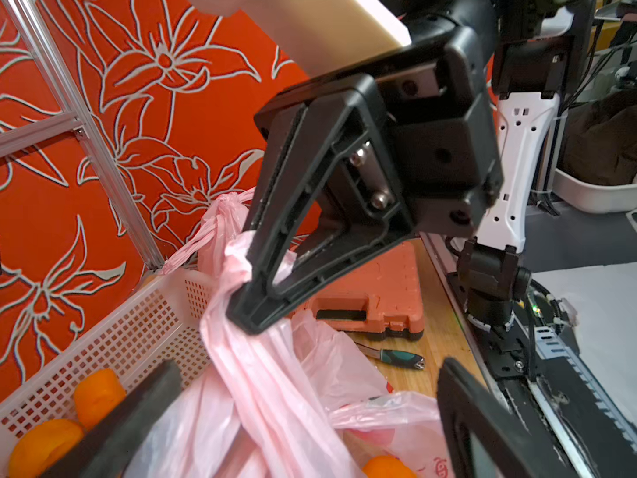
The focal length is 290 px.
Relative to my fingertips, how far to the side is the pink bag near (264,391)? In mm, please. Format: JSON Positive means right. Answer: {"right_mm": -14}
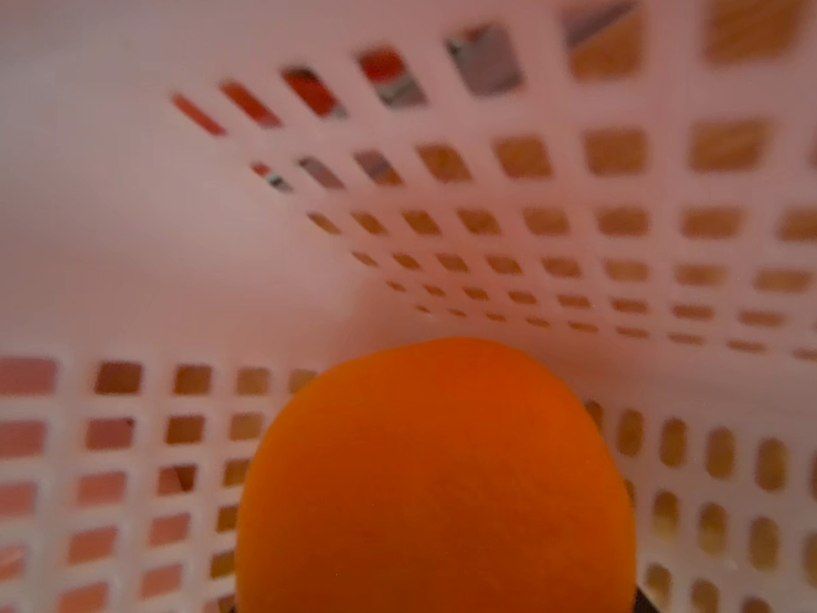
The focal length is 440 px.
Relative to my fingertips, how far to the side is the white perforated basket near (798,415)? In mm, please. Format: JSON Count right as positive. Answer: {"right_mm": 75}
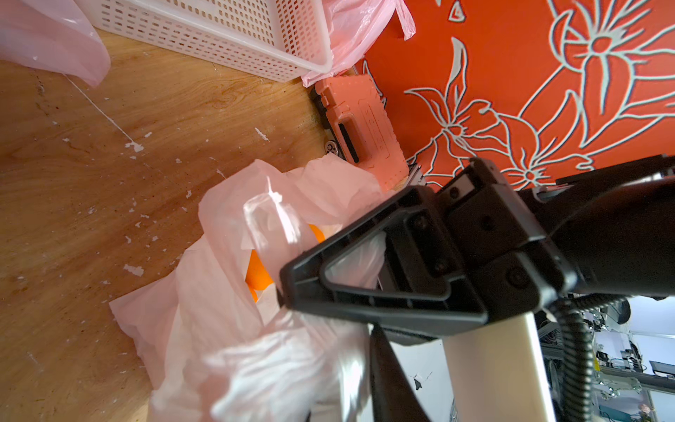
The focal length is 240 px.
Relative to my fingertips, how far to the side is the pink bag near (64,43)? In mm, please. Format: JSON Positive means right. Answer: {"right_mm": -259}
